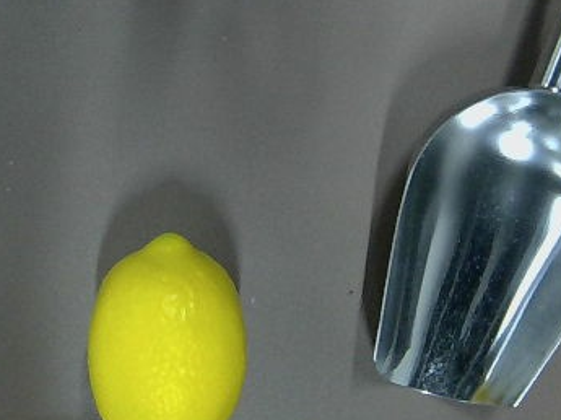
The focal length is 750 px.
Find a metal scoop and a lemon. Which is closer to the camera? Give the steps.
Metal scoop: at (521, 194), depth ≈ 32.3 cm
Lemon: at (166, 331), depth ≈ 28.1 cm
Comparison: 28.1 < 32.3
Closer to the camera: lemon
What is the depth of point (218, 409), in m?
0.287
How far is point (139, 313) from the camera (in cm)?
28.5
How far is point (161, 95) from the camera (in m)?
0.343
